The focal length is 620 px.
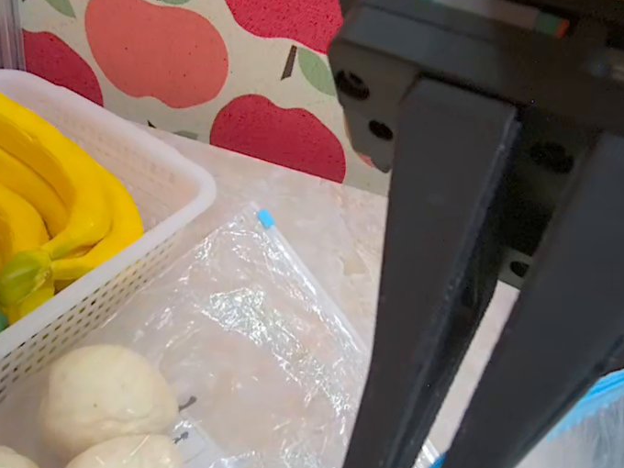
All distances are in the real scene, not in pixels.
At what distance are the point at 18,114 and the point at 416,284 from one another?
1.672 feet

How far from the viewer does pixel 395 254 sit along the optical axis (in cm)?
9.7

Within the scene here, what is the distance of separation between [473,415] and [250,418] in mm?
416

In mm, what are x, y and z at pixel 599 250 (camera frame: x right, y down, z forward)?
(40, 2, 83)

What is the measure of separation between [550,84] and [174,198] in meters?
0.473

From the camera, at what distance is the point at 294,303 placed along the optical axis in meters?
0.588

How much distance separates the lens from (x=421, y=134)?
0.326ft

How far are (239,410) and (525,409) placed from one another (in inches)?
16.73

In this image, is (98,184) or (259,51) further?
(259,51)

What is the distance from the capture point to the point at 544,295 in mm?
84

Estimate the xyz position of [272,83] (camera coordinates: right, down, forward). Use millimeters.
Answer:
(-48, -178, 784)

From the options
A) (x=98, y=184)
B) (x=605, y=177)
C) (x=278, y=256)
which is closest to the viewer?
(x=605, y=177)

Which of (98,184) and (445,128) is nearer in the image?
(445,128)

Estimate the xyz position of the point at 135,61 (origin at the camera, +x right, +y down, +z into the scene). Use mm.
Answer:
(-225, -207, 813)

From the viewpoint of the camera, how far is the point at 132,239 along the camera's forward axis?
0.506 m

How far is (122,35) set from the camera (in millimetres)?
799

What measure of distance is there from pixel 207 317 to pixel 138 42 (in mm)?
404

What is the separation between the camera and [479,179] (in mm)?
94

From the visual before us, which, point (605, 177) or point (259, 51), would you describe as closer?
point (605, 177)

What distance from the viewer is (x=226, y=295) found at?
1.901ft

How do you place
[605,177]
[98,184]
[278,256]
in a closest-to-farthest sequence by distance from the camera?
[605,177] < [98,184] < [278,256]

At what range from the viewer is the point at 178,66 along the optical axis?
80.2 centimetres

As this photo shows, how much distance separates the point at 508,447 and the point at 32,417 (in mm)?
400
